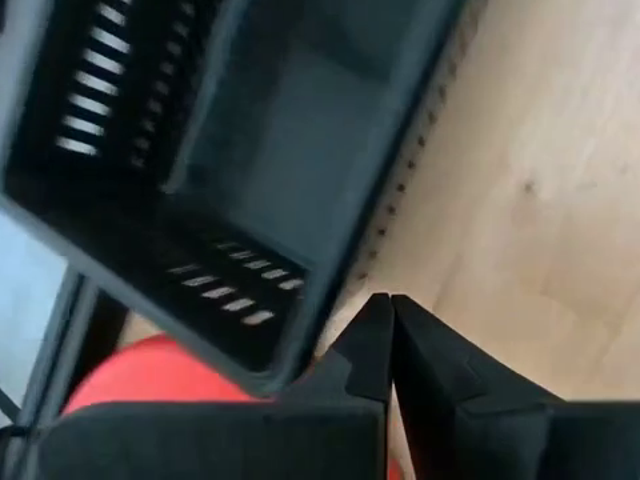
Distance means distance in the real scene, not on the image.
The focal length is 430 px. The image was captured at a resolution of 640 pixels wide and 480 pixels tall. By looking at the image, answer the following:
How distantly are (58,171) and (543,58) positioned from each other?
0.15m

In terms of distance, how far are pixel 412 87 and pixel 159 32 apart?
0.10 m

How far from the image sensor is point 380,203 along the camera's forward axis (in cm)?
9.7

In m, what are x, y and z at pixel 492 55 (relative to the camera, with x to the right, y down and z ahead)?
(0.051, -0.055, 0.124)

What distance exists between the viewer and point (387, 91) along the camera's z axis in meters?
0.14

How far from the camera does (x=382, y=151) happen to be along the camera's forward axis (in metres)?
0.09

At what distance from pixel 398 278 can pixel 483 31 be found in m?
0.08

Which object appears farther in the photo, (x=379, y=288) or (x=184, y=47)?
(x=184, y=47)

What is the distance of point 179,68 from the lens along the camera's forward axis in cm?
16.2

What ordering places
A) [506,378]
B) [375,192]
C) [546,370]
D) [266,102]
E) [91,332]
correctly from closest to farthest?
[506,378]
[375,192]
[546,370]
[266,102]
[91,332]

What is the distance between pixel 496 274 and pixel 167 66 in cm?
13.3

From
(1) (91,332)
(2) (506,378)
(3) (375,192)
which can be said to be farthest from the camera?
(1) (91,332)

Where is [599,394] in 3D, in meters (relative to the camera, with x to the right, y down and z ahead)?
(0.074, 0.041, 0.108)

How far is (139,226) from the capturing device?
0.470 ft

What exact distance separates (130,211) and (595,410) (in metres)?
0.15

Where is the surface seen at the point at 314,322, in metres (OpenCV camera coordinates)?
(-0.001, 0.018, 0.095)

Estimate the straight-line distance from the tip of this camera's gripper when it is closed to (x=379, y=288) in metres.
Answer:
0.03

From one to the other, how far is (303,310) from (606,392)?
0.273 feet

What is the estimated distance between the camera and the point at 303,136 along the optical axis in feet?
0.49

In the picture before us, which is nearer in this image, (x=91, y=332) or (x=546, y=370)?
(x=546, y=370)

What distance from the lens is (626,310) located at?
0.348 feet

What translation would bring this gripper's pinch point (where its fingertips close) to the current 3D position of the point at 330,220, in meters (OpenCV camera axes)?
(-0.014, -0.027, 0.037)

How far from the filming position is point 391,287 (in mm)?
135

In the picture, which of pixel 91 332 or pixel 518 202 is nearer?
pixel 518 202

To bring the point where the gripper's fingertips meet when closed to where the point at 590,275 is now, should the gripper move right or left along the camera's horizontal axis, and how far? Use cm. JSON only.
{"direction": "right", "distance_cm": 5.4}

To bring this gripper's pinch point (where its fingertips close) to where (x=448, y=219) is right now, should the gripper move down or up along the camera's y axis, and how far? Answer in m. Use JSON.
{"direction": "up", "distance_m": 0.026}

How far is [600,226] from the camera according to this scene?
0.360ft
